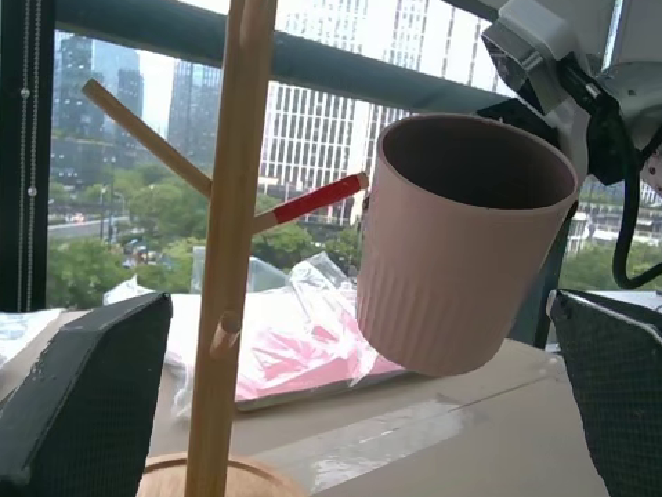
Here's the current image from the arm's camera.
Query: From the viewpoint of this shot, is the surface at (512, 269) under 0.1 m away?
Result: No.
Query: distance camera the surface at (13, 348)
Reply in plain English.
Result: It's about 0.387 m away.
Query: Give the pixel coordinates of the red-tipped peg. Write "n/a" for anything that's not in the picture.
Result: (317, 199)
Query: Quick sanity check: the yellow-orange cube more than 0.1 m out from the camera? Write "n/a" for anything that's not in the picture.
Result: n/a
